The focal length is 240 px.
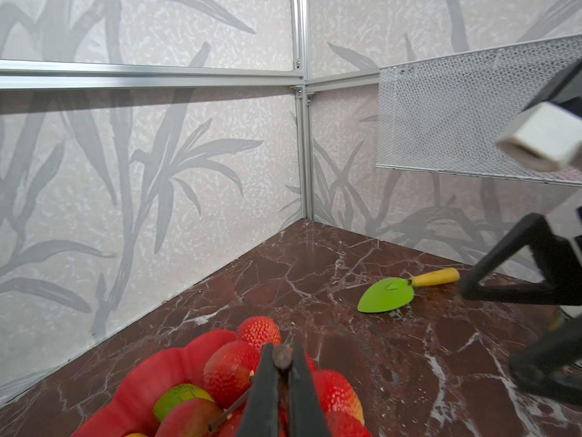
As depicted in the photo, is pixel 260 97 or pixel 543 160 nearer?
pixel 543 160

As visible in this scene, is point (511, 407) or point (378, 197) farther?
point (378, 197)

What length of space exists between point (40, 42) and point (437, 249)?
814 millimetres

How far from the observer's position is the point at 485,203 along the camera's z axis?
1.736 ft

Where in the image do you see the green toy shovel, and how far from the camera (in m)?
[387, 293], 0.441 m

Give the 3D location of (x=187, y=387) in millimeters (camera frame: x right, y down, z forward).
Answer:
(-126, 191, 295)

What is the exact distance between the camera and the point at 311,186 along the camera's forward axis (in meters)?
0.798

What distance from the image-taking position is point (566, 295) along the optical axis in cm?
18.9

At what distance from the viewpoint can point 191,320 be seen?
44.4 cm

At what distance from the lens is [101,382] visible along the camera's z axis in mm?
352

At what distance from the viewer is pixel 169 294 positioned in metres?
0.525

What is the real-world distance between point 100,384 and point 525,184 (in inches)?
31.18

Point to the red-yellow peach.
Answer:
[187, 416]

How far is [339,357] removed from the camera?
366mm

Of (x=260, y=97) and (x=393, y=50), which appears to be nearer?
(x=393, y=50)

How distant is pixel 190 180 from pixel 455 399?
0.549 m

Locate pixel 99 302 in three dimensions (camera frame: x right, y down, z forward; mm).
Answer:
(-343, 140, 431)

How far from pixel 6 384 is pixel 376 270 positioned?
65.0 cm

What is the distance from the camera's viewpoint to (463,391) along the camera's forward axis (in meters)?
0.314
